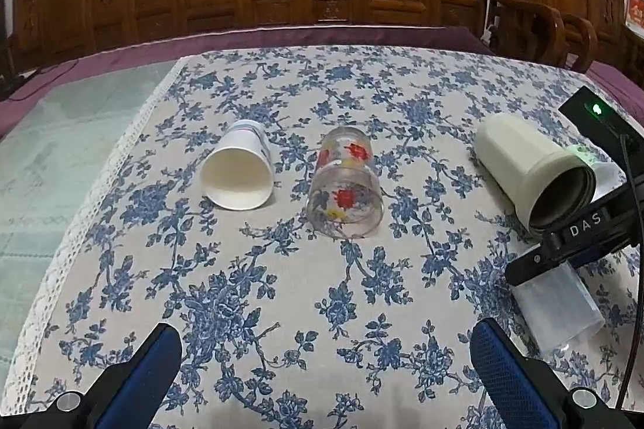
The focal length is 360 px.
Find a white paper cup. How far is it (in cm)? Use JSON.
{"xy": [238, 177], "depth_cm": 33.0}
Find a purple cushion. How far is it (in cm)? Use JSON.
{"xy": [622, 85], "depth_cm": 95.8}
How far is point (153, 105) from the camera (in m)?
0.519
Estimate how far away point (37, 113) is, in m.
0.573
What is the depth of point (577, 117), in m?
0.193
